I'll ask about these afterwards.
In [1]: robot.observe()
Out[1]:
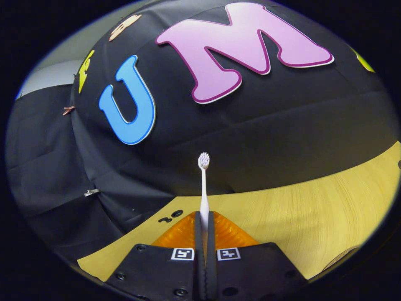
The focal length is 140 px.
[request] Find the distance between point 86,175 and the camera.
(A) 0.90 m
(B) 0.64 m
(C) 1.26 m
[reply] (B) 0.64 m
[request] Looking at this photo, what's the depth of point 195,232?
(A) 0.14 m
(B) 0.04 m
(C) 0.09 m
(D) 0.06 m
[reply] (C) 0.09 m
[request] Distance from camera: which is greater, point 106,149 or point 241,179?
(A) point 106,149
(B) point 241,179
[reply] (A) point 106,149
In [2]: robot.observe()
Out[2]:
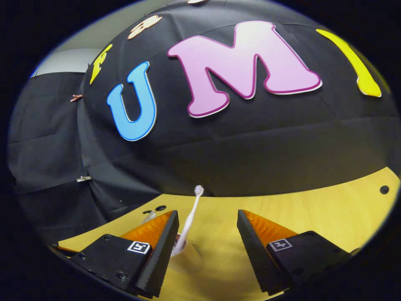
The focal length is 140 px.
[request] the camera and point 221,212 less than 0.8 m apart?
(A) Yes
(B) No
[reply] (A) Yes
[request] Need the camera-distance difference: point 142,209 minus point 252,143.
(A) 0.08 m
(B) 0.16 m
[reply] (B) 0.16 m
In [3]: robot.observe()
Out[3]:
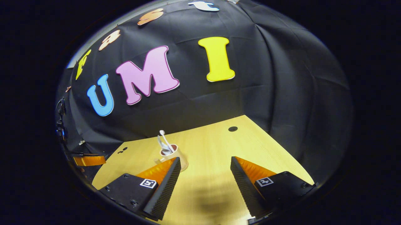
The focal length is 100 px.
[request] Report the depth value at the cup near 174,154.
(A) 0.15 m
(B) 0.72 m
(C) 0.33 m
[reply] (C) 0.33 m
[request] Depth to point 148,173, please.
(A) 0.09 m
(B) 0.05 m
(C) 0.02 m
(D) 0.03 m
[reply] (A) 0.09 m
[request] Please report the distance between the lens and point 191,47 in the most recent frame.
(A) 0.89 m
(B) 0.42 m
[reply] (B) 0.42 m
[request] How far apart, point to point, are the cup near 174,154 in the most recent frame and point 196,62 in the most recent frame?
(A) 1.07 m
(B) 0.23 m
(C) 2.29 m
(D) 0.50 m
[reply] (D) 0.50 m
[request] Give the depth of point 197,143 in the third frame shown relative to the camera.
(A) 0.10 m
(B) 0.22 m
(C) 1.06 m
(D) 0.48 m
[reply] (D) 0.48 m
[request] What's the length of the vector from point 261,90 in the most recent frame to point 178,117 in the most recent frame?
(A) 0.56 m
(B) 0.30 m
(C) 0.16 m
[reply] (A) 0.56 m
